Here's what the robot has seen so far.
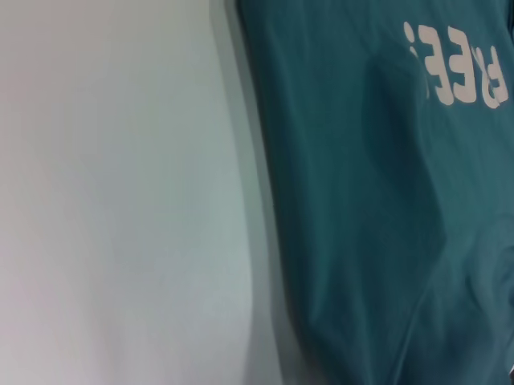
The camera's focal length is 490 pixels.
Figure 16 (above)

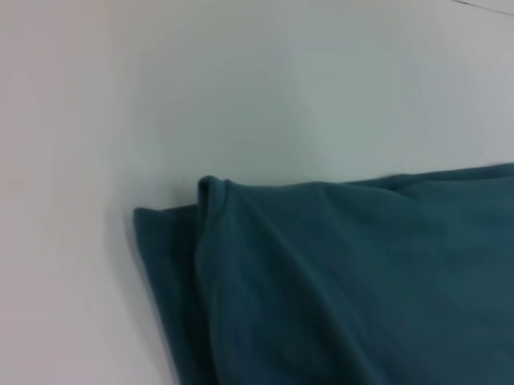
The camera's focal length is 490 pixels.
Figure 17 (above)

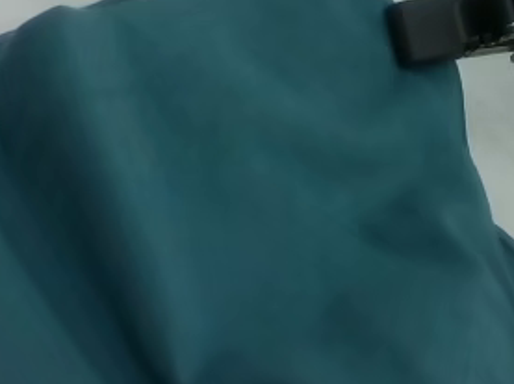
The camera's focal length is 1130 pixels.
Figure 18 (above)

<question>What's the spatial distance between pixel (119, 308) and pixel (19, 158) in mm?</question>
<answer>47</answer>
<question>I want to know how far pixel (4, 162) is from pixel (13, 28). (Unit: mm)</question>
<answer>74</answer>
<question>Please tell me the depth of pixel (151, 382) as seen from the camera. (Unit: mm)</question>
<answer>258</answer>
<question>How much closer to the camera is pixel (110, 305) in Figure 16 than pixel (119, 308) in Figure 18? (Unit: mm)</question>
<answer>119</answer>
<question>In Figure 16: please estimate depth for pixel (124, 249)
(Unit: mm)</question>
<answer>153</answer>
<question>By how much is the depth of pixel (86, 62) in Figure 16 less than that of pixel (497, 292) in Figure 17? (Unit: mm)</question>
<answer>150</answer>
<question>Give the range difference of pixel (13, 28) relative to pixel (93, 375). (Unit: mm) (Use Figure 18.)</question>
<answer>89</answer>
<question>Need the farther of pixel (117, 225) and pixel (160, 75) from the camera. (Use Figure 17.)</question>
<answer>pixel (160, 75)</answer>
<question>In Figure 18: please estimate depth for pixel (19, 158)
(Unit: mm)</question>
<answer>281</answer>
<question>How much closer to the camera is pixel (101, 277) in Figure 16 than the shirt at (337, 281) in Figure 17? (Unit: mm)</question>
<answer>85</answer>
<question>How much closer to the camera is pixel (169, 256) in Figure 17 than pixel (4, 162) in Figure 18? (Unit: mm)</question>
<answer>68</answer>
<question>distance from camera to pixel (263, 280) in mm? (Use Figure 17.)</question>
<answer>205</answer>
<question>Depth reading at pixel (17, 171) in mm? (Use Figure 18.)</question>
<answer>279</answer>
